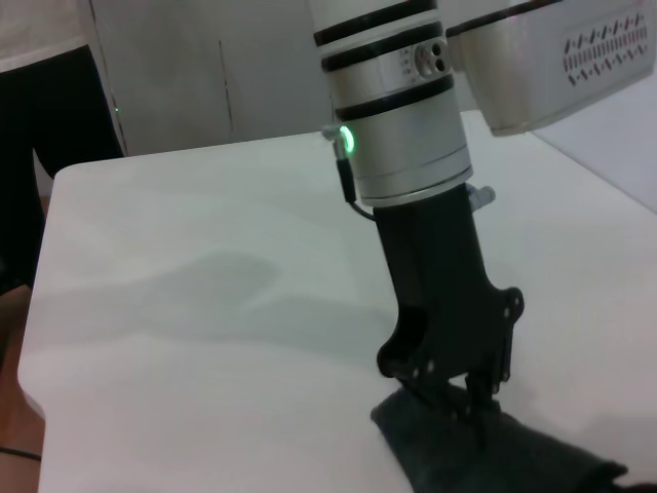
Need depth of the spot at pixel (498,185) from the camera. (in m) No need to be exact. Depth: 0.68 m.
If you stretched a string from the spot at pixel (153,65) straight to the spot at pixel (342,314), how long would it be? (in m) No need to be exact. Estimated: 1.37 m.
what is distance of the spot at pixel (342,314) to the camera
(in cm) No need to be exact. The depth is 51 cm.
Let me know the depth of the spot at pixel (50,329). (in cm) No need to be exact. 50 cm.
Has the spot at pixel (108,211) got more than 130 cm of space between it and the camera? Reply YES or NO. NO
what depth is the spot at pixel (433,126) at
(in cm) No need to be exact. The spot at pixel (433,126) sits about 29 cm away.
